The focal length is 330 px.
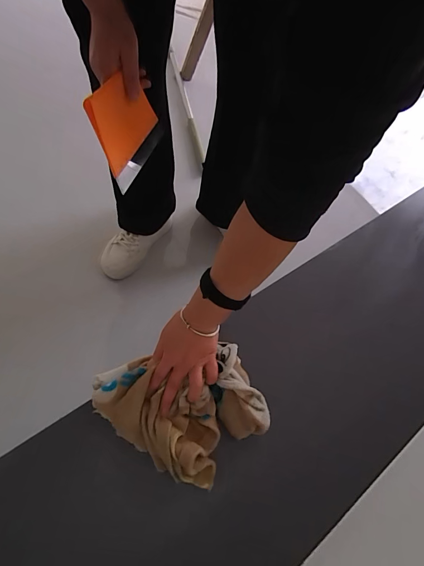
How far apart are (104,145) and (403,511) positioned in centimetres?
81.2

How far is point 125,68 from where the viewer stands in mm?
462

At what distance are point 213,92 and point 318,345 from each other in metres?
1.08

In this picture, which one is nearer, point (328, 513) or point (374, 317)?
point (328, 513)

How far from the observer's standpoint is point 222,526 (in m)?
0.51

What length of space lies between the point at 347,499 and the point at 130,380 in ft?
1.23

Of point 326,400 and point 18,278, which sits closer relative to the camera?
point 326,400

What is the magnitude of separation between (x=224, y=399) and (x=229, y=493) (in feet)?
0.57

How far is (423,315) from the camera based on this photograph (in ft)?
2.22

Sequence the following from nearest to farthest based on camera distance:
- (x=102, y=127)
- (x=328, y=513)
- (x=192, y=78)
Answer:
(x=102, y=127) < (x=328, y=513) < (x=192, y=78)

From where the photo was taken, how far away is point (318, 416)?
0.58 meters

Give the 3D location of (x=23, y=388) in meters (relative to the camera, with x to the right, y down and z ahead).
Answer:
(-0.657, 0.369, 1.143)

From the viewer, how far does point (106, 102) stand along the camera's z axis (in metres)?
0.44

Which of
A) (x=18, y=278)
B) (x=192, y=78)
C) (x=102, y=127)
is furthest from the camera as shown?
(x=18, y=278)

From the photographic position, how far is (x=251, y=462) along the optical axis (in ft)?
1.81

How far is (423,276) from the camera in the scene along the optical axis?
714 millimetres

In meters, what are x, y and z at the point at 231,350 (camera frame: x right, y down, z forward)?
(0.031, 0.106, 0.511)

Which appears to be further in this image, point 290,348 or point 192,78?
point 192,78

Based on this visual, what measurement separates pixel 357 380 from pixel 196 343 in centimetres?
33.4

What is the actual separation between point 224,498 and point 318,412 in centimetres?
21.3

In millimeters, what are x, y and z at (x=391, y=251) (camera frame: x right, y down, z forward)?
(402, -70, 731)

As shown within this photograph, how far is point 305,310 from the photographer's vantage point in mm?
665

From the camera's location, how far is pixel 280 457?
0.55m
